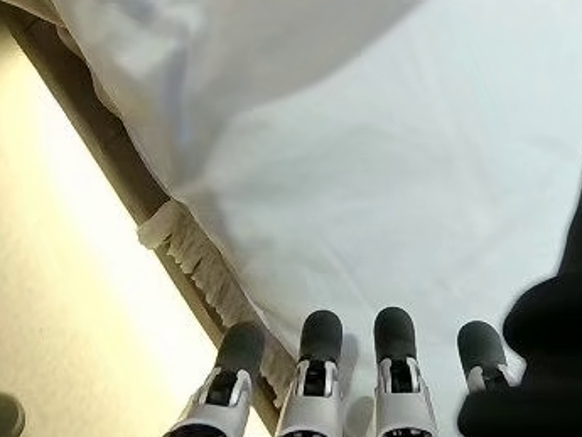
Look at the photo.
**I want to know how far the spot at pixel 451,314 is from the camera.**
~25.2 centimetres

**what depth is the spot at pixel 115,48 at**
~34.8 centimetres

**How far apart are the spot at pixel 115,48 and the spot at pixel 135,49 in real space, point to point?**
~1.6 centimetres

